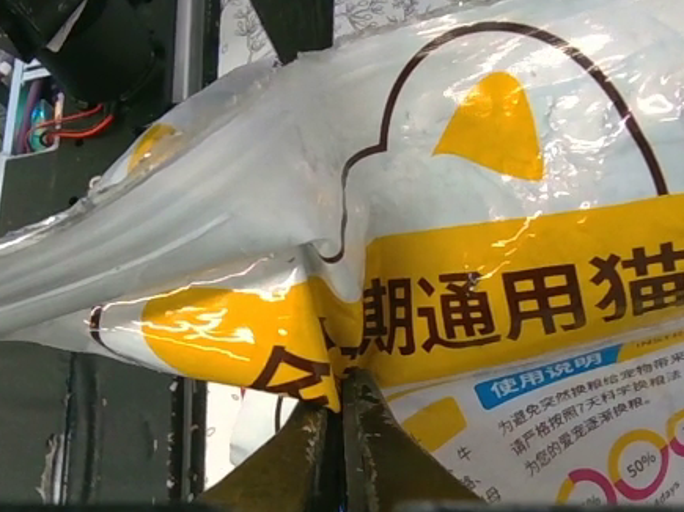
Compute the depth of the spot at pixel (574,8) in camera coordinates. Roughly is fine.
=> Approx. 0.12 m.
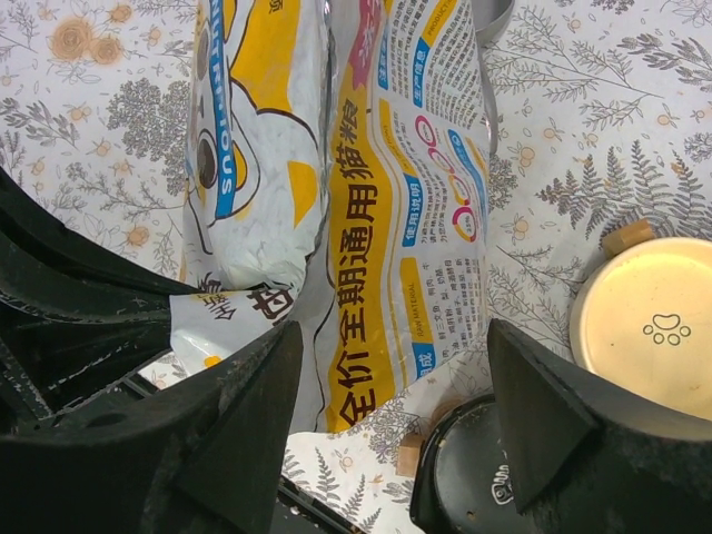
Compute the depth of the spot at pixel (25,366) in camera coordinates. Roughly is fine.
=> Approx. 0.17 m.
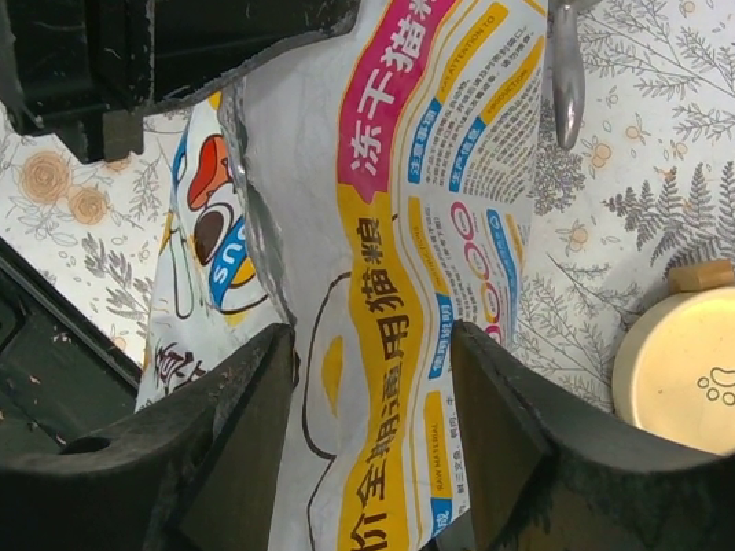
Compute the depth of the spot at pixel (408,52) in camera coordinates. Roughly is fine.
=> Approx. 0.19 m.
